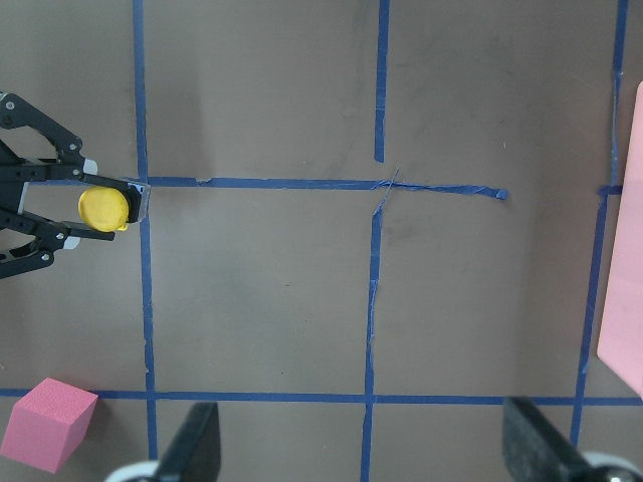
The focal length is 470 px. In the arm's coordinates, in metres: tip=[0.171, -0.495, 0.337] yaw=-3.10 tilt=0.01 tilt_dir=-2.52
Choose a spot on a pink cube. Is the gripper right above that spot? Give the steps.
Pink cube: pixel (50, 417)
Going straight down, the gripper lands at: (334, 266)
Gap right in the image ≈ -0.285 m
Gap up in the image ≈ -0.138 m
Image right, in the arm's axes = (cos(yaw), sin(yaw)) = (cos(-3.10), sin(-3.10)) = (-0.999, -0.042)
Image up, in the arm's axes = (-sin(yaw), cos(yaw)) = (0.042, -0.999)
Move = gap right × image right + gap up × image up = -0.285 × (-0.999, -0.042) + (-0.138) × (0.042, -0.999) = (0.279, 0.150) m
New position = tip + move = (0.171, -0.495) + (0.279, 0.150) = (0.450, -0.345) m
Distance to move = √(0.279² + 0.150²) = 0.317 m
Lined up (within 0.02 m)? 0.317 ≥ 0.02, so no
